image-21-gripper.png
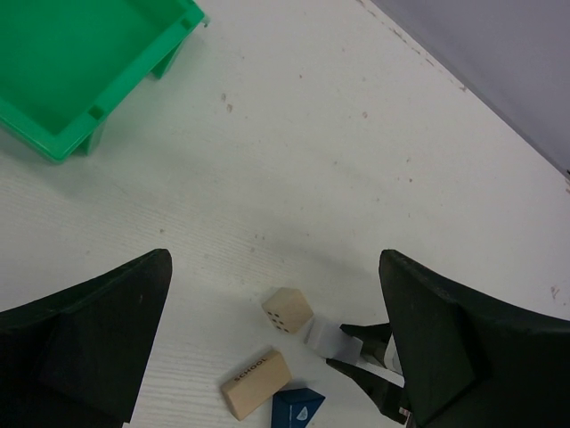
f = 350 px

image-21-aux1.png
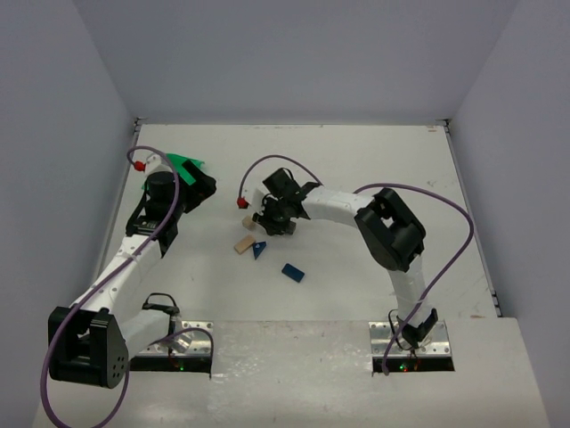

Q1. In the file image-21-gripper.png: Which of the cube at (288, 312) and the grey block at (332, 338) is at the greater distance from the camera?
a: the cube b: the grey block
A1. b

